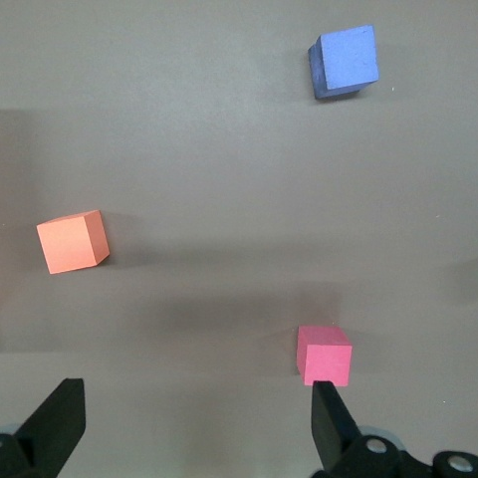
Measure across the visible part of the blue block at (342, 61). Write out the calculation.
Real size ≈ 7.2 cm
Edges: (311, 68), (375, 55)
Size in the image = √((375 - 311)² + (68 - 55)²) = 65 px
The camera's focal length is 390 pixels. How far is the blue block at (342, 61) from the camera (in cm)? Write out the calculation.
Distance from the camera = focal length × real size / size in the image = 390 × 7.2 / 65 = 43.2 cm
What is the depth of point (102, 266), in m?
0.530
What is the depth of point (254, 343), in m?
0.557
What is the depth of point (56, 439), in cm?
12.4
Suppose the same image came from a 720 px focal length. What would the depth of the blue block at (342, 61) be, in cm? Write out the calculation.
Distance from the camera = focal length × real size / size in the image = 720 × 7.2 / 65 = 79.8 cm
